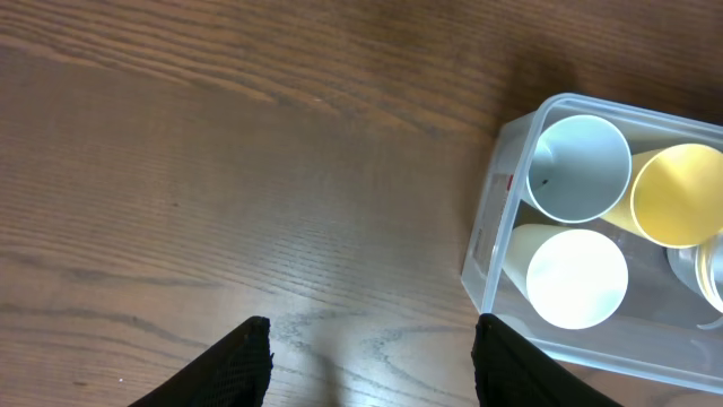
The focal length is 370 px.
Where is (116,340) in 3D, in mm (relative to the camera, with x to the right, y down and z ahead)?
(-247, 136, 362)

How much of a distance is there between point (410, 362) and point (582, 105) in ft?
0.92

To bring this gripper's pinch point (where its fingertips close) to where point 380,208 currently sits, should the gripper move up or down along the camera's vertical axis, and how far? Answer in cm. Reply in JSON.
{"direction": "up", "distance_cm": 2.9}

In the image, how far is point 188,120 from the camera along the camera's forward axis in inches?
13.30

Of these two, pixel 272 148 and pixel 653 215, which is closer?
pixel 653 215

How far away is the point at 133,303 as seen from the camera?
0.36 metres

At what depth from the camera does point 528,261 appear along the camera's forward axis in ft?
0.90

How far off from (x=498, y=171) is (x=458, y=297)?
0.434 feet

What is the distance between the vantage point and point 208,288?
14.09 inches

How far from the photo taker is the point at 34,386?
36.6cm

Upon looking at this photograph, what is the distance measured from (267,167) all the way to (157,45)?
14.6cm

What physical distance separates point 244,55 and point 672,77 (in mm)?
401

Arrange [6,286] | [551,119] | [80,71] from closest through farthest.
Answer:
[551,119] → [80,71] → [6,286]

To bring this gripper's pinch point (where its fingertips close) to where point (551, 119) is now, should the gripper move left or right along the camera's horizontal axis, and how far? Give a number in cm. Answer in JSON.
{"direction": "right", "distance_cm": 13.4}

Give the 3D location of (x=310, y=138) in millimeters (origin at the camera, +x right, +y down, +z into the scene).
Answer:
(-50, -61, 343)

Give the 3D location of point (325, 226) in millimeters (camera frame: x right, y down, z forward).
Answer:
(-37, 22, 353)

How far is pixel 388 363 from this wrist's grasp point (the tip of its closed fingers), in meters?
0.31

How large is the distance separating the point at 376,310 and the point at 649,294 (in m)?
0.28

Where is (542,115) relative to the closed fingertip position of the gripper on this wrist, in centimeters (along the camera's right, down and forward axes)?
(12.3, -9.4, 15.4)

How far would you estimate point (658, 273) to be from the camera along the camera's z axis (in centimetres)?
36.7

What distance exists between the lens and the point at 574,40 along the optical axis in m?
0.34

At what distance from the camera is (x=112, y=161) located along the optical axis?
0.34m

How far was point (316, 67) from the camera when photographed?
1.099 ft

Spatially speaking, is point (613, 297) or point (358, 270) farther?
point (358, 270)

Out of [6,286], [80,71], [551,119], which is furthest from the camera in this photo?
[6,286]

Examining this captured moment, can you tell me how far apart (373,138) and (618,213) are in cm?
20.9

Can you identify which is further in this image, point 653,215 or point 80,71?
point 80,71
